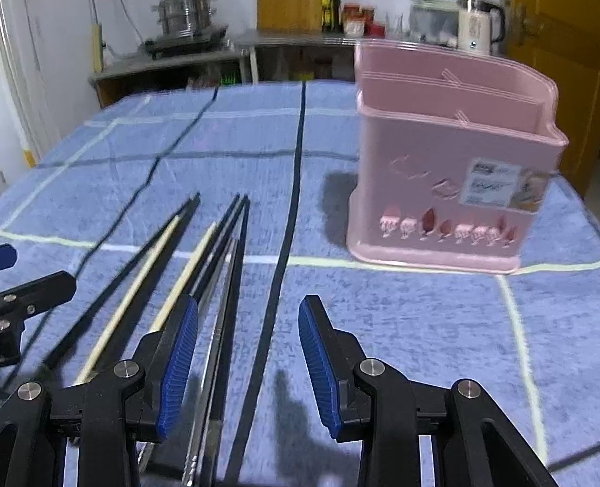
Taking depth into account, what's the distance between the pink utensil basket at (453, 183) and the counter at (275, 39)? approx. 119.8 cm
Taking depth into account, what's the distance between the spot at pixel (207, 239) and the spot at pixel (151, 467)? approx. 17.6 cm
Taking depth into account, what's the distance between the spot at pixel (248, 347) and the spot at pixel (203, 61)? approx. 133.2 cm
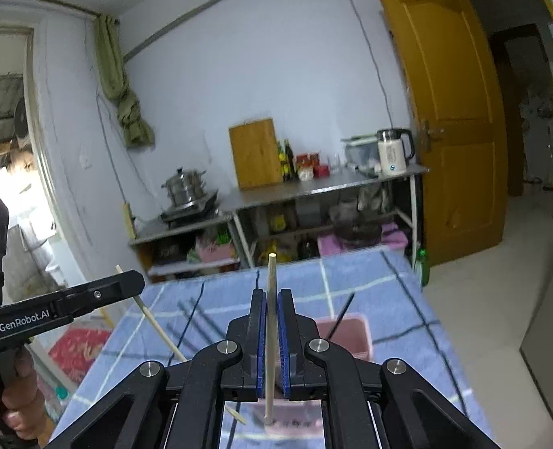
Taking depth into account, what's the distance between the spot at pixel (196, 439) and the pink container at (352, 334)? approx. 27.2 cm
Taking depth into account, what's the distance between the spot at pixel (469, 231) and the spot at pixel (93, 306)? approx. 193.8 cm
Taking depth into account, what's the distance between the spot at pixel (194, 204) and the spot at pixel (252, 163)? approx. 48.6 cm
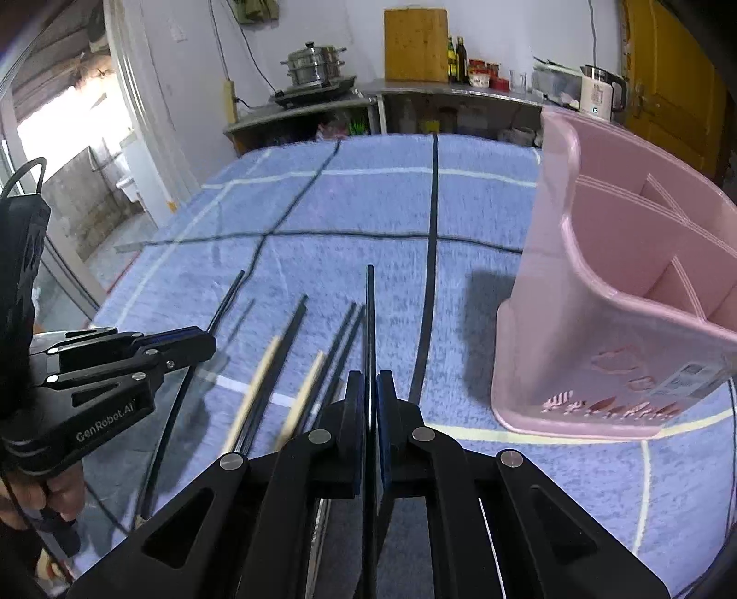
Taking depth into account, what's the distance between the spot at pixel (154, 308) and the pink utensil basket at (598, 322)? approx. 34.1 cm
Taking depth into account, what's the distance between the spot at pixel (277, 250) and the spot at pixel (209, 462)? approx. 19.4 cm
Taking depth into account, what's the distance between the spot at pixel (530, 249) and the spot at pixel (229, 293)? approx. 23.4 cm
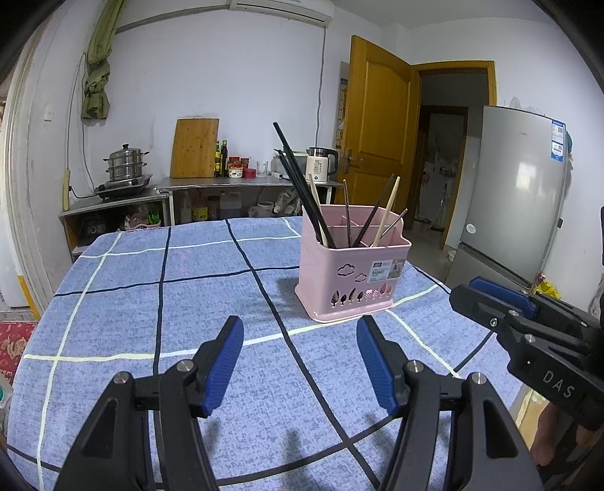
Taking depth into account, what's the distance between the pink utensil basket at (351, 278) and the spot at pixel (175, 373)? approx. 25.7 cm
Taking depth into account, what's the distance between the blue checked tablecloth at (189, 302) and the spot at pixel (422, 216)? approx. 389.5 cm
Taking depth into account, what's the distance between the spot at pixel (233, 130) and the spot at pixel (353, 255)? approx. 160.3 cm
